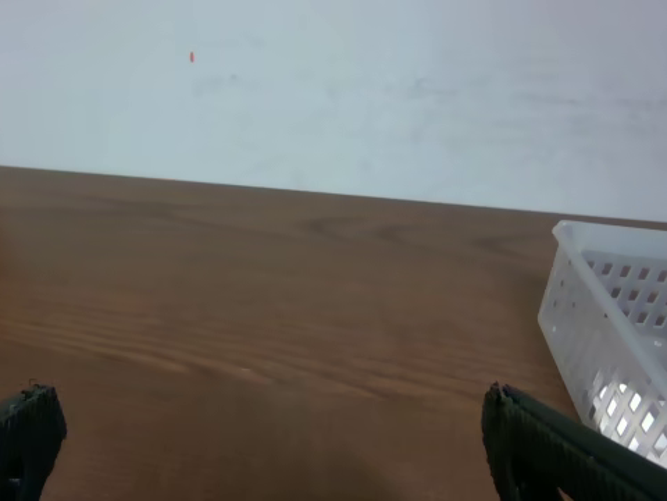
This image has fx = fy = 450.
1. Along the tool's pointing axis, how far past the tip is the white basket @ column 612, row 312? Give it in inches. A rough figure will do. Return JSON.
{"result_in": 6}
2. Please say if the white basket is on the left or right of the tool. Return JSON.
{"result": "right"}
